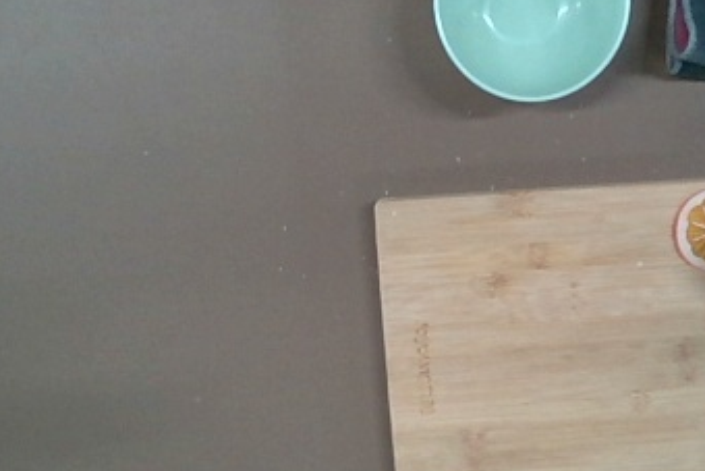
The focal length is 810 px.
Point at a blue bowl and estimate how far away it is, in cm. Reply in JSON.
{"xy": [531, 1], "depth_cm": 52.6}
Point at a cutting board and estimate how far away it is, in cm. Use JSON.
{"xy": [554, 349], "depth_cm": 56.7}
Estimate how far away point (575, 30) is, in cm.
51.9
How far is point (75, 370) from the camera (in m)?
0.58
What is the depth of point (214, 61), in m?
0.54
